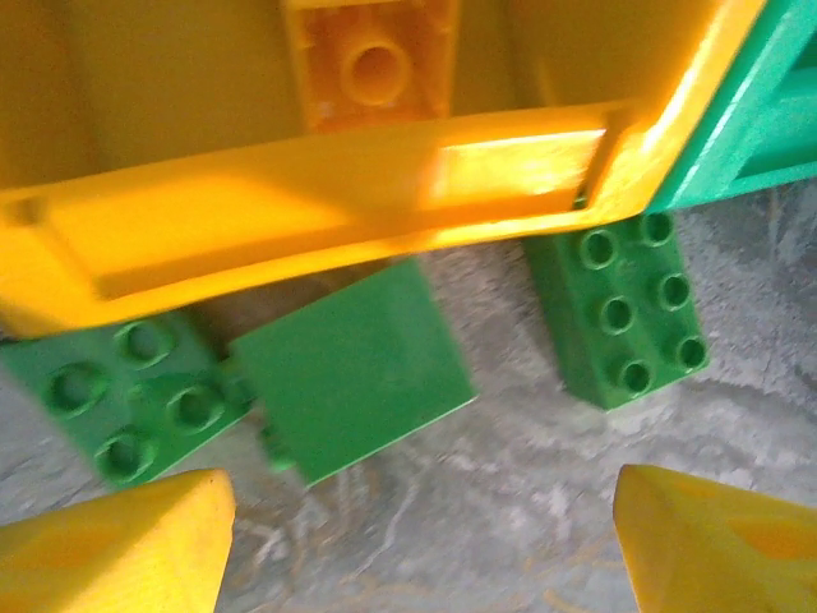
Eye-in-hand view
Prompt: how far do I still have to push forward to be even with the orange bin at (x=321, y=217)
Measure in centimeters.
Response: 1.4 cm.

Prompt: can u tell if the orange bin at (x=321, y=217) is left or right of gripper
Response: Left.

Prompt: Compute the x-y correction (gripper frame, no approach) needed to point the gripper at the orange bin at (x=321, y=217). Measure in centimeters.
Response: Left by 1.7 cm, up by 4.9 cm.

